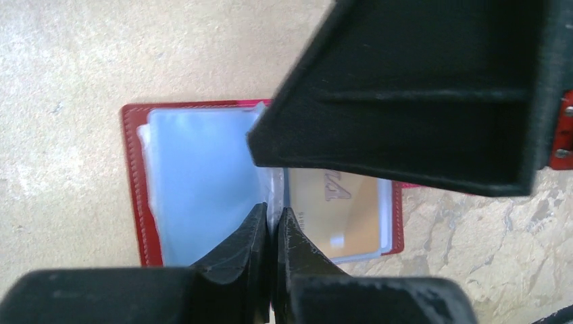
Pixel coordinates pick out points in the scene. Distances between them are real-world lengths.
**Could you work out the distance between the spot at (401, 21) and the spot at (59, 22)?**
15.8 centimetres

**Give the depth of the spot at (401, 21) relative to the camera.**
6.9 centimetres

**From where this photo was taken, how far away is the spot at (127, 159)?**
15.1 centimetres

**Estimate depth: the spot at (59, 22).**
13.9 centimetres

